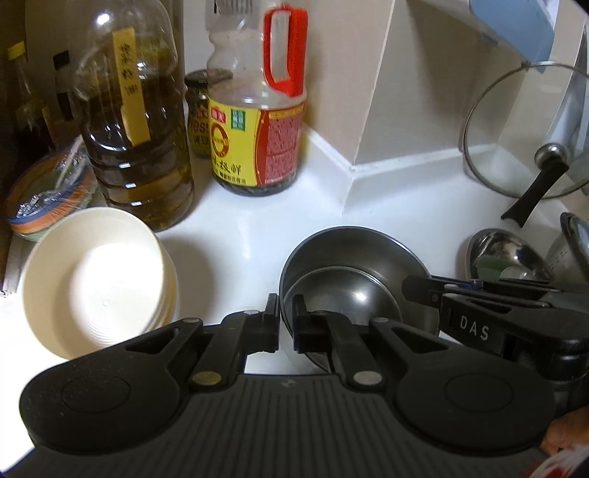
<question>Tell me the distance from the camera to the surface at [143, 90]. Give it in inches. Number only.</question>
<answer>7.0</answer>
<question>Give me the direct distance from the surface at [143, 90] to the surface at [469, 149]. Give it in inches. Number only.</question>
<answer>19.9</answer>
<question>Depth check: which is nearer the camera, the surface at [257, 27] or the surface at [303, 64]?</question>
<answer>surface at [257, 27]</answer>
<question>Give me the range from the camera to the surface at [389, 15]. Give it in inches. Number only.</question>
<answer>6.9</answer>
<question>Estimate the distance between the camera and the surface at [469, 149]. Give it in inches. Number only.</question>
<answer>16.0</answer>
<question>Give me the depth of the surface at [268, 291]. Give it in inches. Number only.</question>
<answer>10.0</answer>
